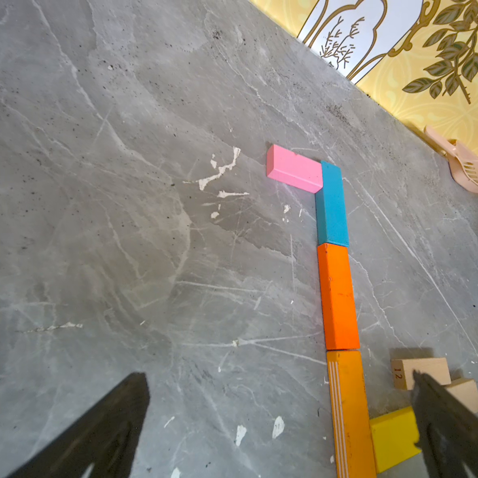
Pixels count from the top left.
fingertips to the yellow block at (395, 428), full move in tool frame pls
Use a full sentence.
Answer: In the gripper frame, the offset from the fingertips to the yellow block at (395, 428) is 103 mm to the right, 155 mm down and 75 mm forward.
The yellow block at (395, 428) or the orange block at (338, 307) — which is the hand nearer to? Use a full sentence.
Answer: Of the yellow block at (395, 428) and the orange block at (338, 307), the one the claw is nearest to is the orange block.
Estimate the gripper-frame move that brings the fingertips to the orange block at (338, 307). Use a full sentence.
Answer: The hand-frame displacement from the fingertips to the orange block at (338, 307) is 57 mm to the right, 76 mm down and 127 mm forward.
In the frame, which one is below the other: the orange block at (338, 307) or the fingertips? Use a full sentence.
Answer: In the frame, the fingertips are below the orange block at (338, 307).
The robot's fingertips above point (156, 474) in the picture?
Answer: Yes.
